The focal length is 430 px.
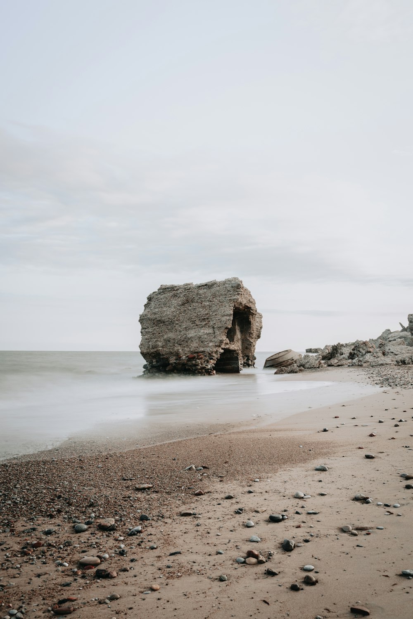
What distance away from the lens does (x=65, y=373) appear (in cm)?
1964

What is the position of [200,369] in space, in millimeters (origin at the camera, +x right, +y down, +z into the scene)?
(-220, 2386, 16781)

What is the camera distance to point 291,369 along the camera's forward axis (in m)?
17.2

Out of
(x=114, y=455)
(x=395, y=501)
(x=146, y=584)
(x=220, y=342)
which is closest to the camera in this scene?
(x=146, y=584)

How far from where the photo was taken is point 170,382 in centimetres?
1552

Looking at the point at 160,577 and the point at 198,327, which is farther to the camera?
the point at 198,327

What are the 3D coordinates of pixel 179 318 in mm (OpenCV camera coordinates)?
(-1136, 367, 17594)

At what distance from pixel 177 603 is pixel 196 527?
32.7 inches

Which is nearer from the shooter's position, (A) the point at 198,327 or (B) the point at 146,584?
(B) the point at 146,584

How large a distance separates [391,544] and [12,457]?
424cm

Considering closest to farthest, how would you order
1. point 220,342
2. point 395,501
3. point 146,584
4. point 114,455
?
point 146,584
point 395,501
point 114,455
point 220,342

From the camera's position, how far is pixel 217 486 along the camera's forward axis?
146 inches

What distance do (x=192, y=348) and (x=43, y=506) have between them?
1358cm

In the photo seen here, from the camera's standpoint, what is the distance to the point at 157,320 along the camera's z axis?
18.0m

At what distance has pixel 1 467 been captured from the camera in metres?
4.47

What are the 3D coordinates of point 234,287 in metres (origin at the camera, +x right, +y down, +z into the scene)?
(1.15, -0.91, 17.23)

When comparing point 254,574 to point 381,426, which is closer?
point 254,574

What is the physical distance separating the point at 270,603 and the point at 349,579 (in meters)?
0.45

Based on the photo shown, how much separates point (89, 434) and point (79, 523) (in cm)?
339

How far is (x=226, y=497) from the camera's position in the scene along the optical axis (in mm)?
3408

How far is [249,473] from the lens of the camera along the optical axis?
404 cm

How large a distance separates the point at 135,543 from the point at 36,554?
1.93 feet

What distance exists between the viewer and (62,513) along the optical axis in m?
3.19
